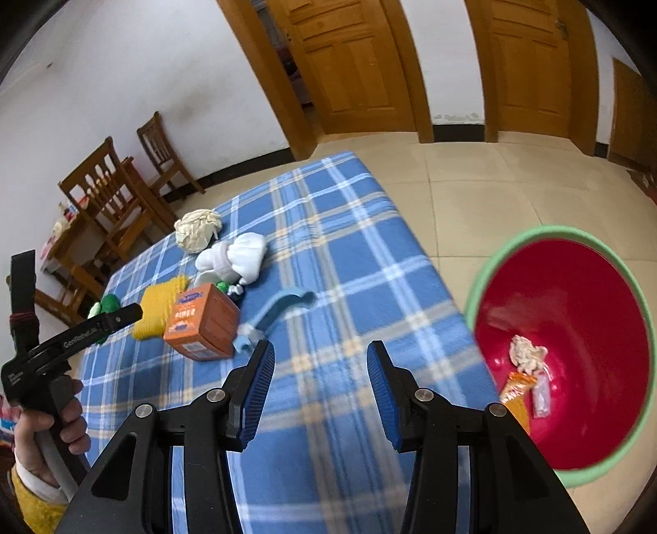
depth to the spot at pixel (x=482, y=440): 2.2 inches.
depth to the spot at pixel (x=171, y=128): 60.9 inches.
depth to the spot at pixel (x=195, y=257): 12.4 inches.
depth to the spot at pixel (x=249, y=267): 8.6 inches.
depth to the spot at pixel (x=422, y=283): 6.9 inches.
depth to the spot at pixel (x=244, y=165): 71.8 inches.
